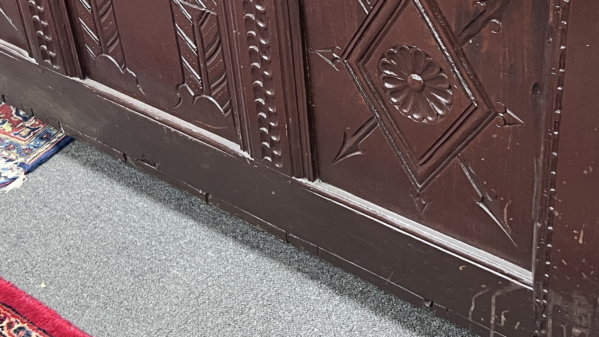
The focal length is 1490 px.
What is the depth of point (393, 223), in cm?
162.9
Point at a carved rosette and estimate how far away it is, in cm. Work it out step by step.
Position in the image: (415, 84)
Opposite edges: (386, 50), (442, 117)
Apparent size = sqrt((442 - 386)**2 + (117 - 50)**2) = 87 px
Actual size ~ 8.8 cm
Distance = focal length * actual size / apparent size = 1490 * 8.8 / 87 = 150.7 cm
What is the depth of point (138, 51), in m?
1.79
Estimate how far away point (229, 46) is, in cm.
165.0
